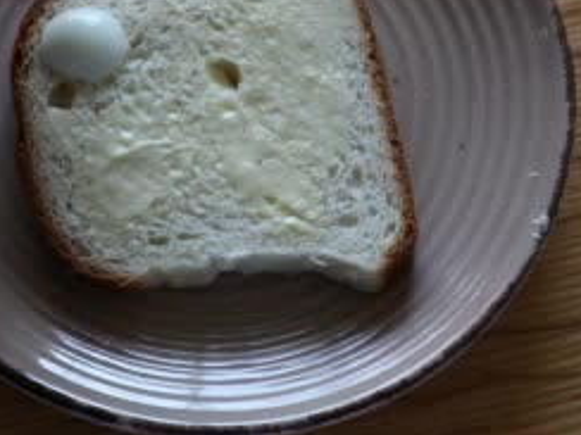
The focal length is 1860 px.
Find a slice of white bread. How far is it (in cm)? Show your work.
Location: (220, 120)
Endpoints: (20, 134), (391, 110)
Size in pixels = √((391 - 20)² + (134 - 110)²) = 372 px
Physical size ≈ 11.0 cm
Distance from the camera = focal length · physical size / size in pixels = 1860 · 11.0 / 372 = 55.0 cm
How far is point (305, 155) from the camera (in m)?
0.55
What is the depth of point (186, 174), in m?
0.54
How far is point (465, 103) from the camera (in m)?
0.56
